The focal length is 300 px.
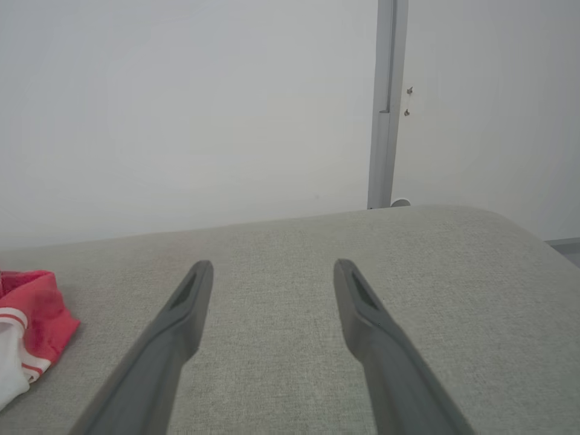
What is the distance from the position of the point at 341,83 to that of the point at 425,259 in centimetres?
34.2

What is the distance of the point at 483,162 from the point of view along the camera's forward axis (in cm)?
63.1

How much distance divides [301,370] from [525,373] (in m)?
0.150

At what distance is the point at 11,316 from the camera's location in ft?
0.665

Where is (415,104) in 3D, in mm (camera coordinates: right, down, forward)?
(229, -206, 559)

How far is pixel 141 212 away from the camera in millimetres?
576

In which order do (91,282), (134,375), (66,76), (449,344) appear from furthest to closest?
(66,76), (91,282), (449,344), (134,375)

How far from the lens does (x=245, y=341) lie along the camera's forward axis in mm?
239

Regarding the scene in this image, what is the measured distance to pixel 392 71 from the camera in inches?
20.72

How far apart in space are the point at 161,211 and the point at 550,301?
0.579m

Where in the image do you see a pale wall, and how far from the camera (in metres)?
(121, 109), 0.484 metres

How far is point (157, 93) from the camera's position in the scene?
0.480 m

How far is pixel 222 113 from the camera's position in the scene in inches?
20.15

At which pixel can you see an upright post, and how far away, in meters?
[384, 103], 0.551 meters

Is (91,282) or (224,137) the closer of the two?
(91,282)

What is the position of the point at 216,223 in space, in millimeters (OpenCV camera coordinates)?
(-152, 12, 606)

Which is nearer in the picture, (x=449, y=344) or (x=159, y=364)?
(x=159, y=364)

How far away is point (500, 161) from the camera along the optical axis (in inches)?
24.99

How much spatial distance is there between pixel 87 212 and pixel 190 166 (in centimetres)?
23.4
